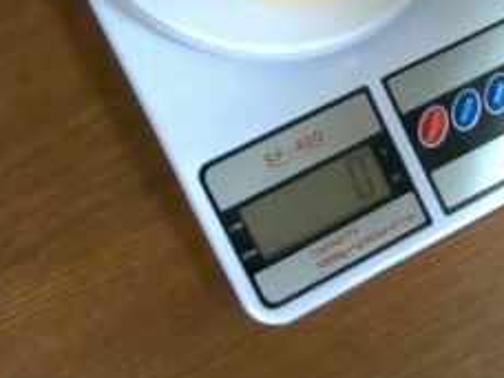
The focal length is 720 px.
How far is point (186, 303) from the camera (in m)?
0.260
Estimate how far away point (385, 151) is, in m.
0.260
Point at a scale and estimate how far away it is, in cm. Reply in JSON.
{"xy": [370, 109], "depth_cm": 25.9}
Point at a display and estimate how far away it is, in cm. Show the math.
Location: (341, 189)
Opposite edges: (252, 236), (381, 168)
Size in pixels = √((381 − 252)² + (236 − 168)²) = 146 px
Physical size ≈ 5.2 cm
Distance from the camera = focal length × physical size ÷ size in pixels = 720 × 5.2 ÷ 146 = 25.6 cm
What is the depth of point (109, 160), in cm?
26.3
